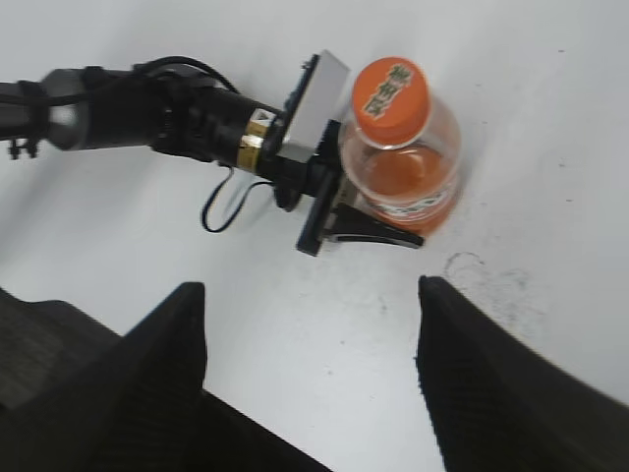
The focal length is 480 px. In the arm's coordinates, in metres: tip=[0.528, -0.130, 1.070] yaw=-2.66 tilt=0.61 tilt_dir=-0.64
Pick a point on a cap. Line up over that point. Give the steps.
Cap: at (392, 95)
Spot straight below the gripper: (408, 286)
Error right in the picture: about 0.015 m (measured parallel to the ground, though from here the point appears left of the landing spot)
Error up in the picture: about 0.077 m
Picture right, in the arm's axes = (cos(yaw), sin(yaw)) = (cos(-2.66), sin(-2.66)) = (-0.886, -0.463)
Picture up, in the arm's axes = (-sin(yaw), cos(yaw)) = (0.463, -0.886)
Move = error right * picture right + error up * picture up = 0.015 * (-0.886, -0.463) + 0.077 * (0.463, -0.886) = (0.022, -0.075) m
Goal = tip + move = (0.528, -0.130) + (0.022, -0.075) = (0.550, -0.205) m
Length of the move = sqrt(0.022^2 + (-0.075)^2) = 0.078 m
Lined up before moving (within 0.02 m)? 0.078 >= 0.02, so no
